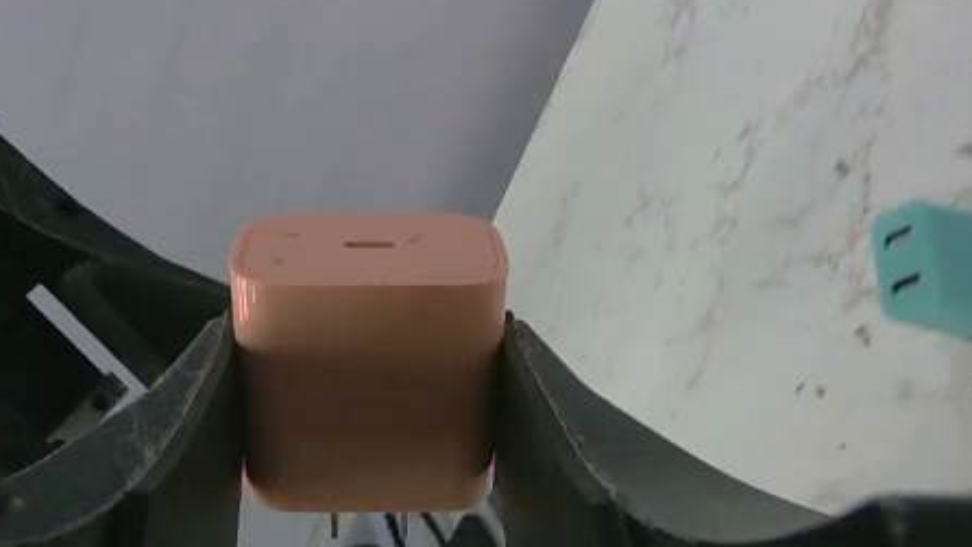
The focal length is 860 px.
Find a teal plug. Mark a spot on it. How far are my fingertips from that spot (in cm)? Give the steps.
Where the fingertips would meet: pixel (377, 337), depth ≈ 14.9 cm
Teal plug: pixel (955, 275), depth ≈ 28.2 cm
Forward = object depth − fingertip depth = 28.2 − 14.9 = 13.3 cm
Right of the fingertips ≈ 19.1 cm
Down from the fingertips ≈ -0.1 cm
Total distance = √(forward² + right² + down²) = √(13.3² + 19.1² + (-0.1)²) = 23.3 cm
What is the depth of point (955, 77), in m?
0.38
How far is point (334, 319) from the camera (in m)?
0.12
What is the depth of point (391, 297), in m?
0.12
